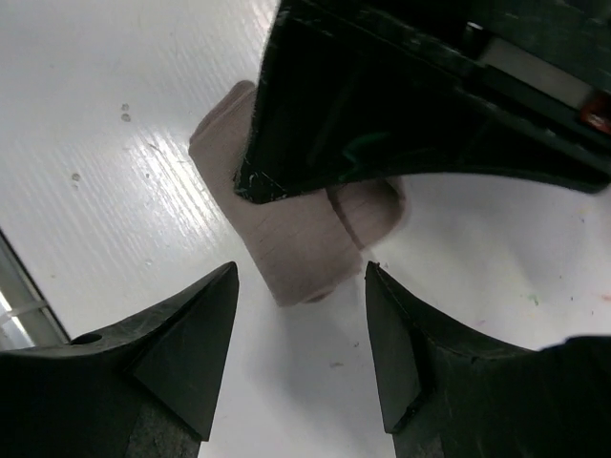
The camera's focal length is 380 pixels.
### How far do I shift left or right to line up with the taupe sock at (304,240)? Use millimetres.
1 mm right

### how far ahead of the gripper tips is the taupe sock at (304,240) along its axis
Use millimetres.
25 mm

